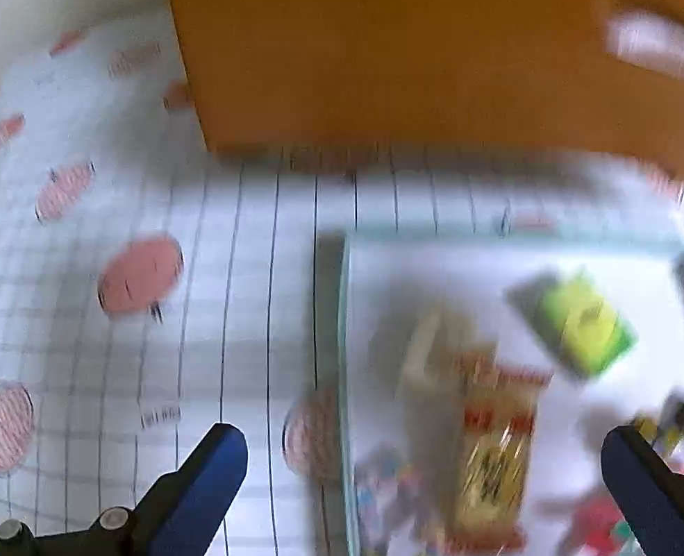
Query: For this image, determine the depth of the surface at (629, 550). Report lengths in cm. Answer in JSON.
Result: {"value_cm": 18.9}
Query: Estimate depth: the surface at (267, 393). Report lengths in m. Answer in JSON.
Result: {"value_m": 0.260}
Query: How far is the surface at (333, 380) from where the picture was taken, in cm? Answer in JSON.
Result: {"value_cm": 26.3}
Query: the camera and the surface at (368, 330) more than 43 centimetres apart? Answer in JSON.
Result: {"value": false}
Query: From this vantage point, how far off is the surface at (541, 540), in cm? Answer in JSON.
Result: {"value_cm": 20.2}
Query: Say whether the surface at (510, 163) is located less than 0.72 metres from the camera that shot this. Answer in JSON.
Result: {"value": true}
